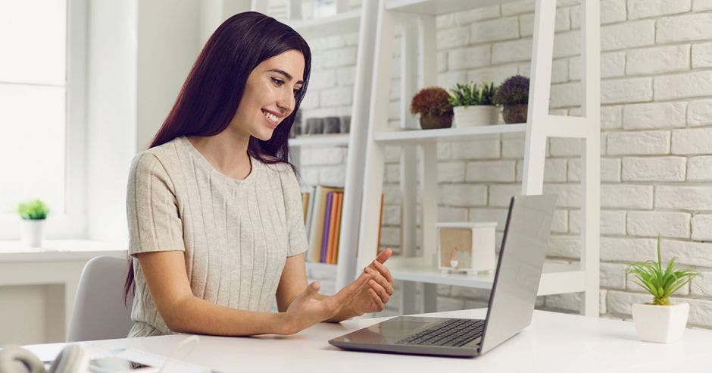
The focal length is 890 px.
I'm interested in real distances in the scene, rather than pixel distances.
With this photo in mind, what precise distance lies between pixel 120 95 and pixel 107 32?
0.29 meters

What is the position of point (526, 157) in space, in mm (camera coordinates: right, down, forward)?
(455, -78, 2365)

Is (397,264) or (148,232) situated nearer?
(148,232)

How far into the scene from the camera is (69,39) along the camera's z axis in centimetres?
385

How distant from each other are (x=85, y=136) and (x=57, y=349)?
8.36ft

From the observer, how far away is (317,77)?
3.66m

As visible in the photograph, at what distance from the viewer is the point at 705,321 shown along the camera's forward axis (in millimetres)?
2350

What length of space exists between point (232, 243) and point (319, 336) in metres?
0.39

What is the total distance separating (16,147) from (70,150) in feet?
0.74

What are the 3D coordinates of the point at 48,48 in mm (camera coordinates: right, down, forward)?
(-1323, -591, 3812)

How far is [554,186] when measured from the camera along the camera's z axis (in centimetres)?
274

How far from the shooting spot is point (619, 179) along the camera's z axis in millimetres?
2561

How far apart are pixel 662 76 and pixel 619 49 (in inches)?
6.6

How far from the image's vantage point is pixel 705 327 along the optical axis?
7.73 feet

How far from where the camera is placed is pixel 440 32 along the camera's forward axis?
10.3 ft

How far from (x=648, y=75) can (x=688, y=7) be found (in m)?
0.21

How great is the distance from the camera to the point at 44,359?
1.37 m

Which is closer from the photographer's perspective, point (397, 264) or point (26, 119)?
point (397, 264)

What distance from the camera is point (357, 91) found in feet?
9.84

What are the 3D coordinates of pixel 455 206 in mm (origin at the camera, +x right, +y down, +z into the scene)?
(347, 70, 3090)

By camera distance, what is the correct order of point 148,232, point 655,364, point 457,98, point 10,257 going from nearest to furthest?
point 655,364
point 148,232
point 457,98
point 10,257

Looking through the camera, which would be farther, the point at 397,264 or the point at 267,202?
the point at 397,264

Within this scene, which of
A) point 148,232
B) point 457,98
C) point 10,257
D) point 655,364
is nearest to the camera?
point 655,364
